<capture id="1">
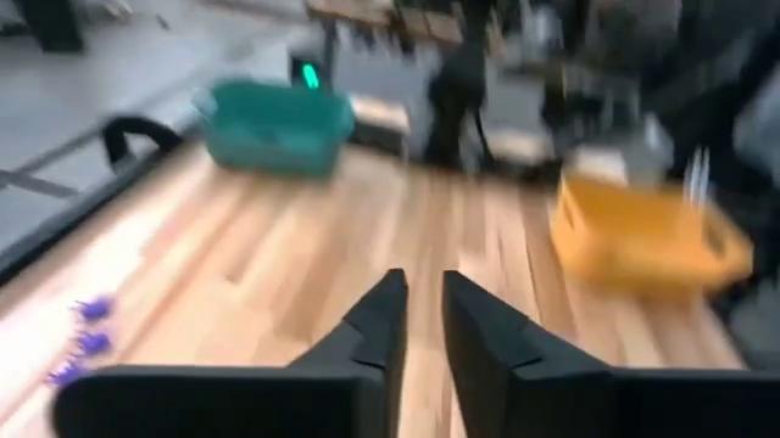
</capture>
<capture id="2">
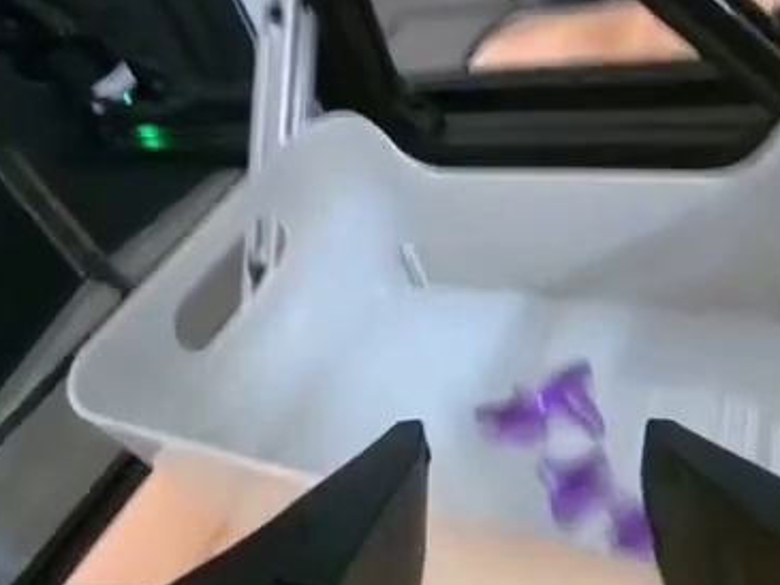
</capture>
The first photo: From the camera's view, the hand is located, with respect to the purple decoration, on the right.
